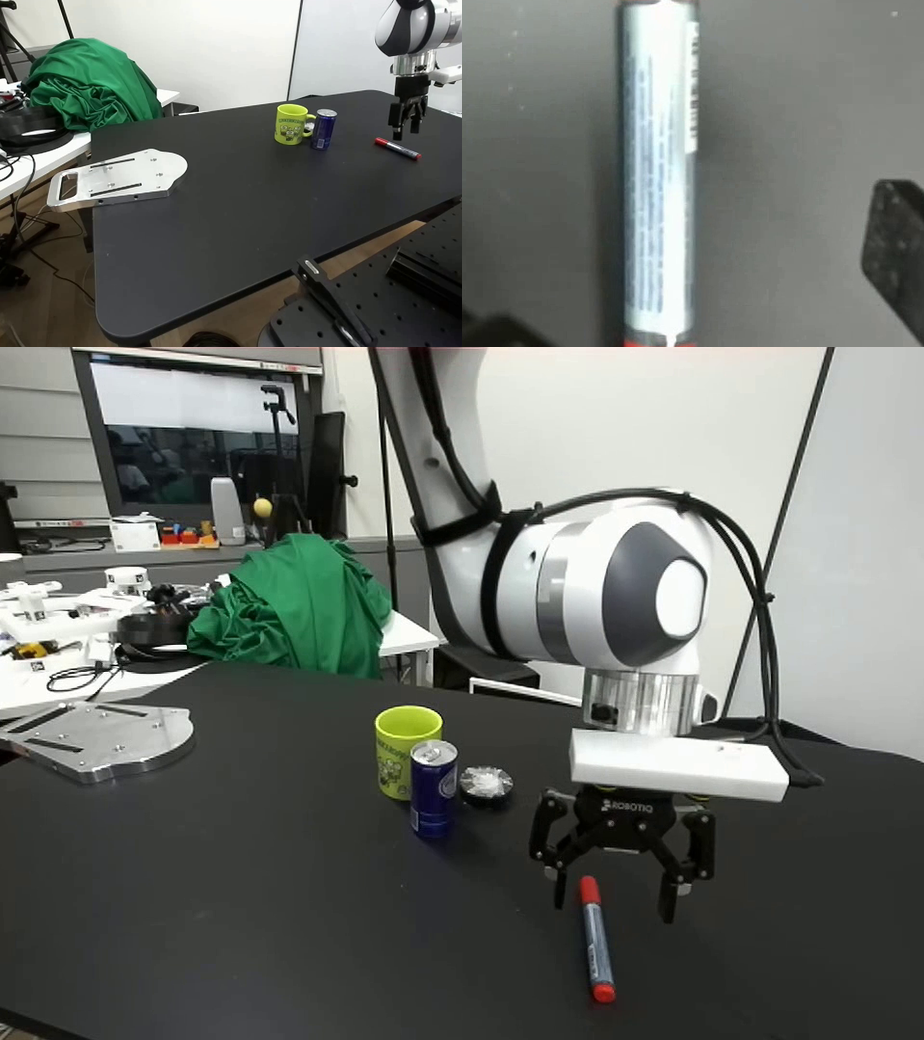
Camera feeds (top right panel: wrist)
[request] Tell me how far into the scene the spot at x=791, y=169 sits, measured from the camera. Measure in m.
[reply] 0.224
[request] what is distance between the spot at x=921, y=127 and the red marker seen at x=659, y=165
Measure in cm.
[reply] 7.5
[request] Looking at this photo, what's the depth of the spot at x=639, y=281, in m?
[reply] 0.209
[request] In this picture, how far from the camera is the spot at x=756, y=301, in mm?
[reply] 228
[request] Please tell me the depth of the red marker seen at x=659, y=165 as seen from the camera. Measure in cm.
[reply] 20.5
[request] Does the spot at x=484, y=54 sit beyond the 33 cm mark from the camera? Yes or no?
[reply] no
